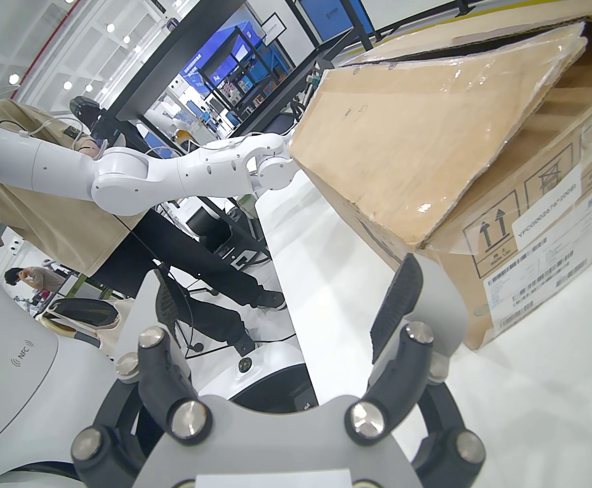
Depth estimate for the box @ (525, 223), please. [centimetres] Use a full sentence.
Seen from the camera, the box @ (525, 223) lies at a depth of 13.8 centimeters.
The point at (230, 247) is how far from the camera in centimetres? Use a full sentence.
Relative to the camera, the point at (230, 247) sits at a depth of 151.9 centimeters.
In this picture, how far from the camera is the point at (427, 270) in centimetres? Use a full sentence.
Measured from the camera, the point at (427, 270) is 8.8 centimeters away.
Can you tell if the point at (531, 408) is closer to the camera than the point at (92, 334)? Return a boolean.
true
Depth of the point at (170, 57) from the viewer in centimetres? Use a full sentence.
Judging by eye, the point at (170, 57) is 68.1 centimeters from the camera.
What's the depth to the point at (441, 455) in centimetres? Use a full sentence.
The point at (441, 455) sits 6.4 centimeters from the camera.
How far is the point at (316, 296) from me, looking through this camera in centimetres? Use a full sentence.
The depth at the point at (316, 296) is 37.6 centimeters.
